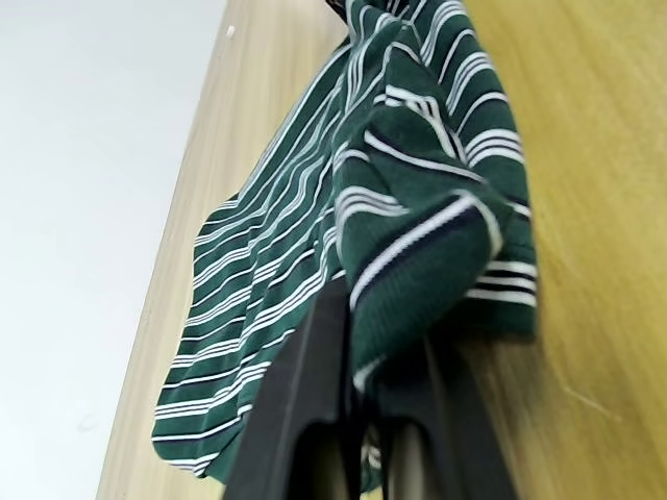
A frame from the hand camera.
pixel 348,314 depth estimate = 69 mm
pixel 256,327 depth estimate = 185 mm
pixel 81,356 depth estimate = 516 mm
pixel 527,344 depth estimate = 82 mm
